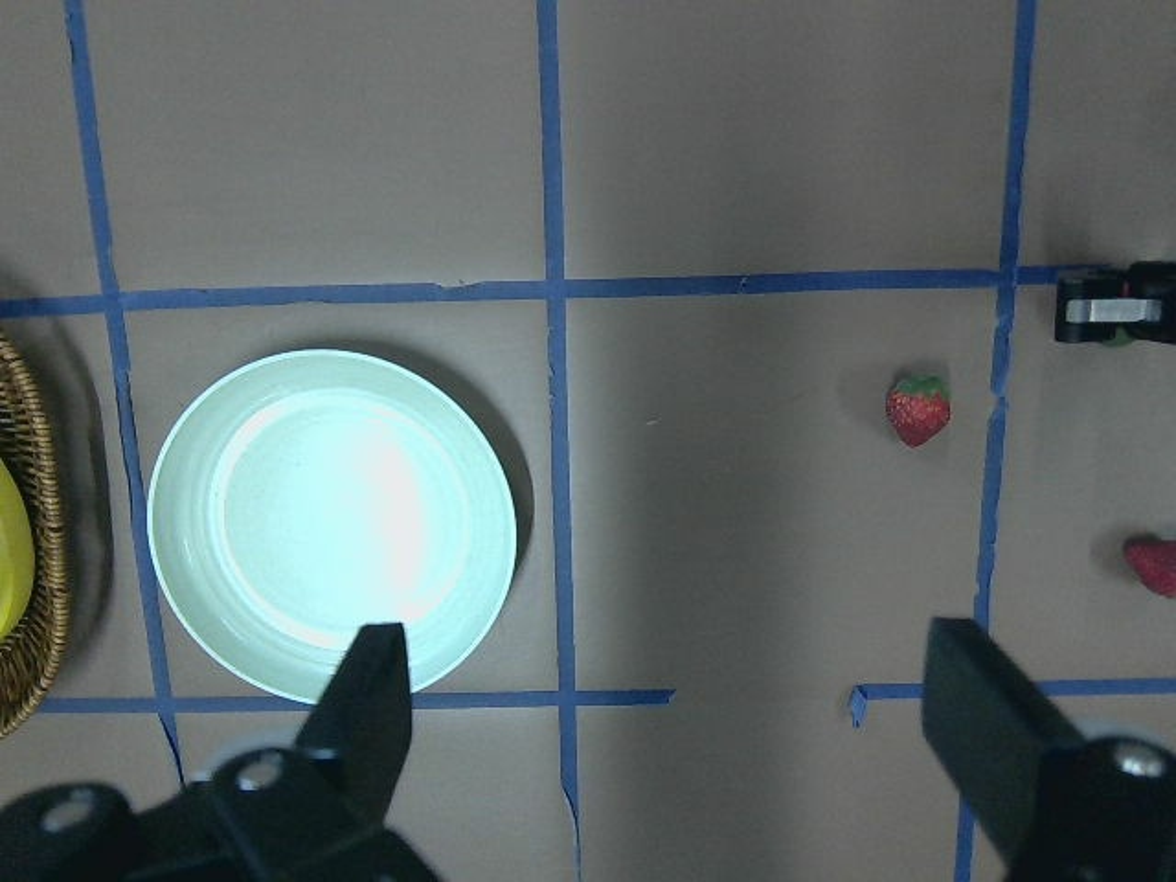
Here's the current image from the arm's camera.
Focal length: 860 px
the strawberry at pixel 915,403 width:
1.3 in
